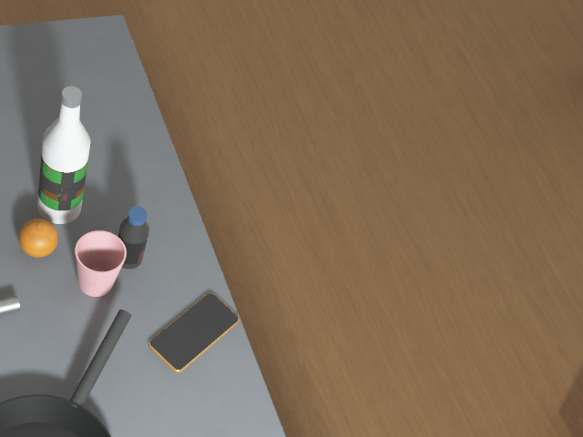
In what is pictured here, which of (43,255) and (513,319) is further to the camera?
(513,319)

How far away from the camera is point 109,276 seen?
1.679 metres

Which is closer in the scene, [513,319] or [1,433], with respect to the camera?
[1,433]

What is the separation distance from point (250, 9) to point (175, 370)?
2.096 meters

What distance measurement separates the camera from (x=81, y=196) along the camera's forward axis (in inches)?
70.04

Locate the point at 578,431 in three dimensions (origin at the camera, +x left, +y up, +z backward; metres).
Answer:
(-0.790, -0.587, -2.846)

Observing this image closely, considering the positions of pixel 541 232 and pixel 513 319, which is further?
pixel 541 232

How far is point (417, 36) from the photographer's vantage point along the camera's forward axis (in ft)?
12.074

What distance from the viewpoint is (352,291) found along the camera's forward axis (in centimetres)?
298.4

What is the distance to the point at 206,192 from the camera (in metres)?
3.060

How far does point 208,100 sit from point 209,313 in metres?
1.599

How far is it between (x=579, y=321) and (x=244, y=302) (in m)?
1.033

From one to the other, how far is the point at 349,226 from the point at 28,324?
61.57 inches

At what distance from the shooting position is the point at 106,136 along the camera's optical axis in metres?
1.940

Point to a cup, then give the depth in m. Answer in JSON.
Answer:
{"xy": [98, 258], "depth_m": 1.749}

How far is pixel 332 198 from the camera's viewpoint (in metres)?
3.163

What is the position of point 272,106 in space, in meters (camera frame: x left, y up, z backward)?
(0.060, 0.357, -3.319)

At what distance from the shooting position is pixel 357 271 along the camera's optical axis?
3.029 metres
